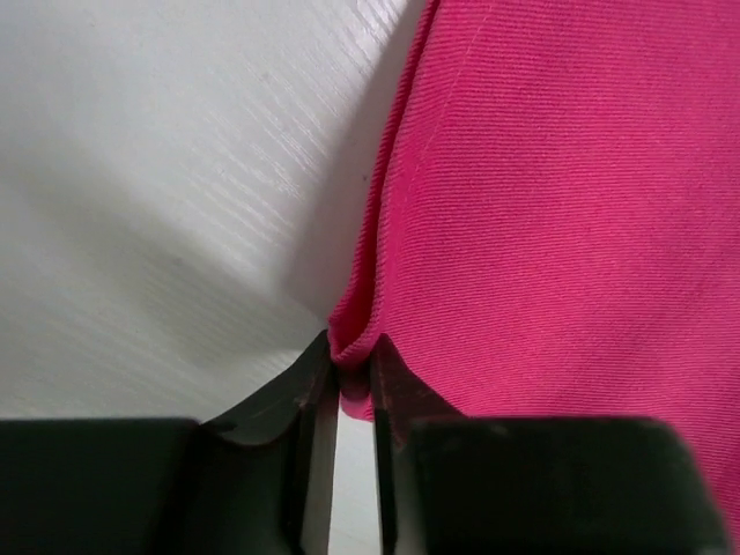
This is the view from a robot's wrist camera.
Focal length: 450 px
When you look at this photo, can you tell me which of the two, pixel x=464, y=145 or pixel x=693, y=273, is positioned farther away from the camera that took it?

pixel x=693, y=273

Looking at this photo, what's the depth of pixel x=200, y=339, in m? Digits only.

0.14

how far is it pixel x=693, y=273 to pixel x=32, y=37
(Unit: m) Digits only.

0.22

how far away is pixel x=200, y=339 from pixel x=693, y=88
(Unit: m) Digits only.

0.18

